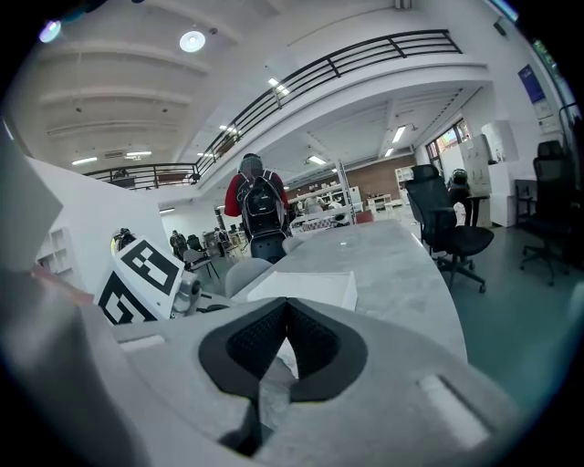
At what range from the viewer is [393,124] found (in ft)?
8.175

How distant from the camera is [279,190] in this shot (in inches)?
43.07

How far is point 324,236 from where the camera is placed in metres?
1.022

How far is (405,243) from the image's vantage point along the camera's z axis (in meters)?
0.487

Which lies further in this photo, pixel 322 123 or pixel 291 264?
pixel 322 123

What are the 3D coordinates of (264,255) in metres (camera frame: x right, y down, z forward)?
(-0.212, 0.200, 1.059)

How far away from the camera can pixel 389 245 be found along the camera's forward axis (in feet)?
1.738

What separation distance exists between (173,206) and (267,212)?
5.235m

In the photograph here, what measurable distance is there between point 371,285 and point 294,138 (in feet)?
9.849

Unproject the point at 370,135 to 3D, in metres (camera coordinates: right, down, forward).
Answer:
(2.243, -2.706, 3.136)

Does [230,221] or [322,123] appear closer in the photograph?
[322,123]

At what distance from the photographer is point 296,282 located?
14.02 inches

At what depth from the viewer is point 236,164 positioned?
301.7 centimetres

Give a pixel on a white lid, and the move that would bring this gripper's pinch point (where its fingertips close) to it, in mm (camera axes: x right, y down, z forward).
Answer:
(306, 287), offset (44, 88, 216)

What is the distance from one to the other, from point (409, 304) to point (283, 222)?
36.16 inches

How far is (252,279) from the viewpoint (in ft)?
2.117

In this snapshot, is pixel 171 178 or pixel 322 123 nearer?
pixel 322 123

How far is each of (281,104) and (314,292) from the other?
337.1cm
